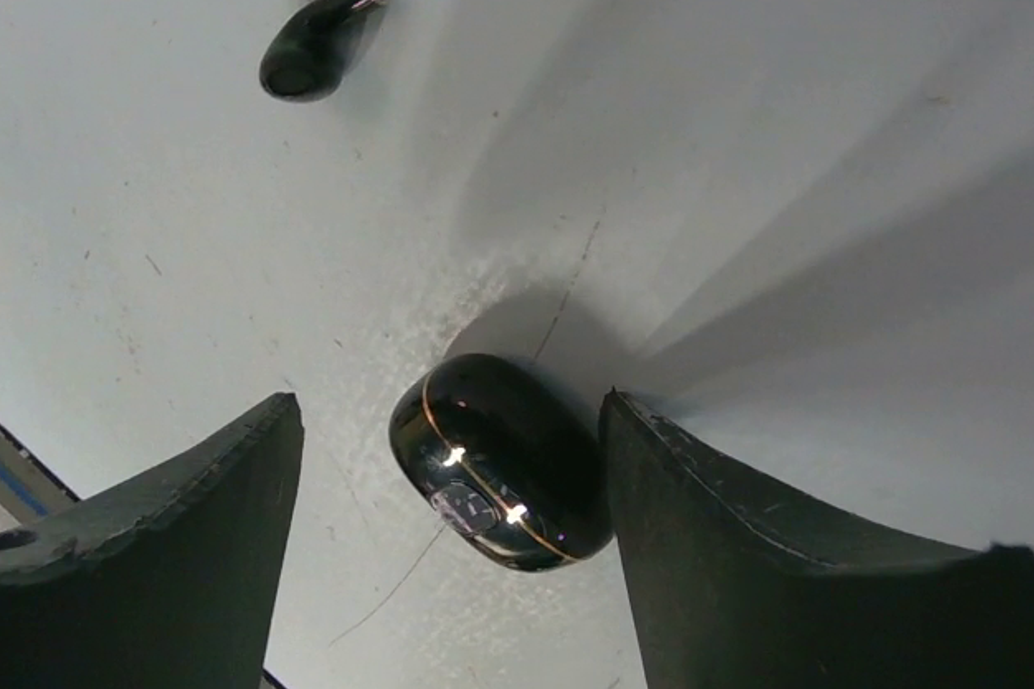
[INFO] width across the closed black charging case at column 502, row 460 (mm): 36
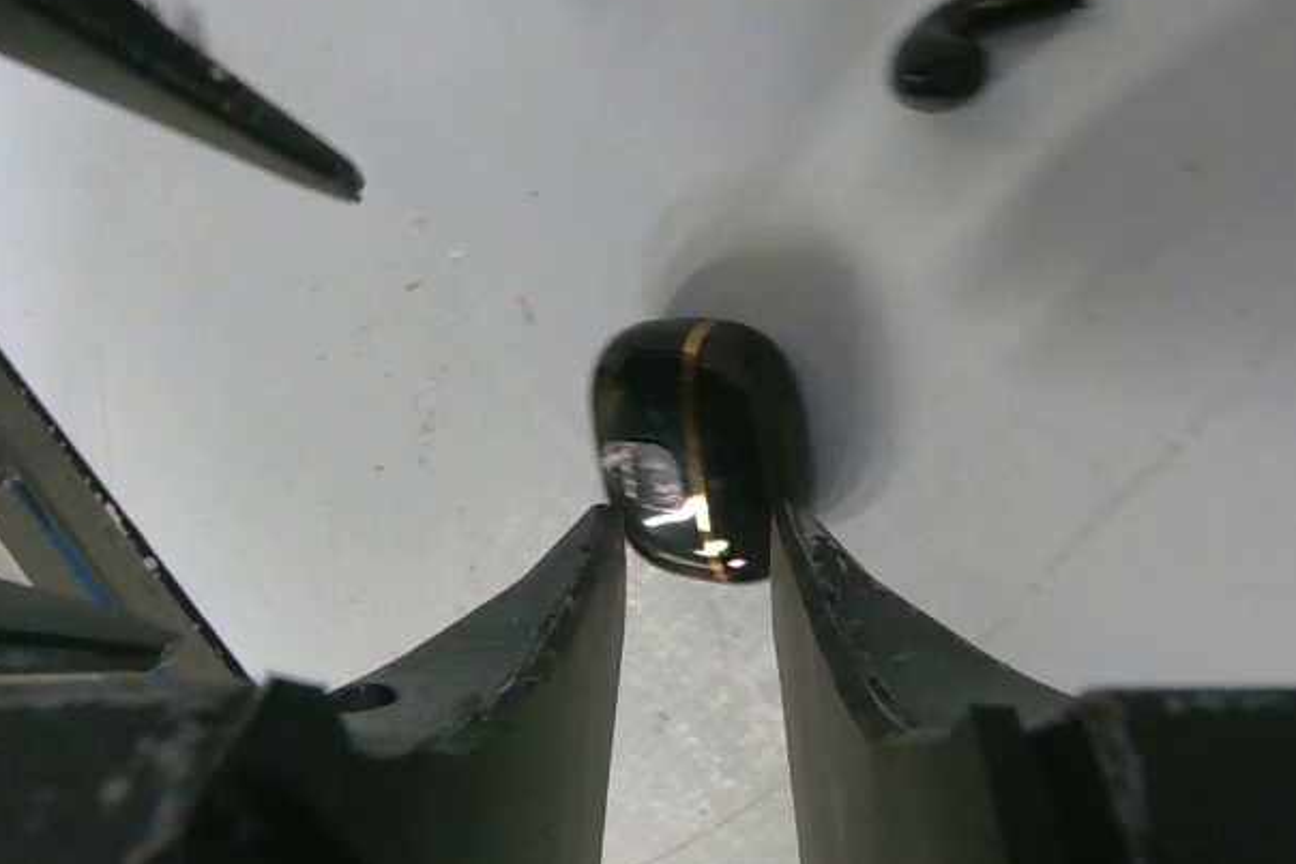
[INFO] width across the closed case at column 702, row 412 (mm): 40
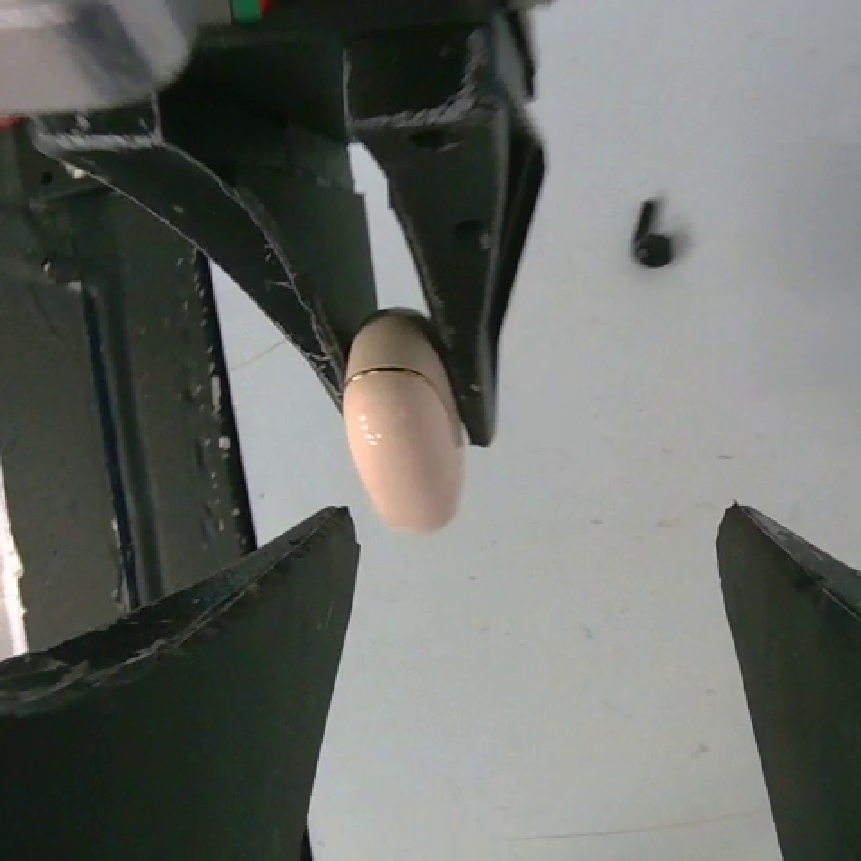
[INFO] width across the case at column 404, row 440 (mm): 25
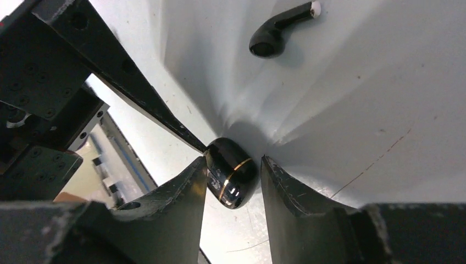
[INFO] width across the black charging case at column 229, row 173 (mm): 42
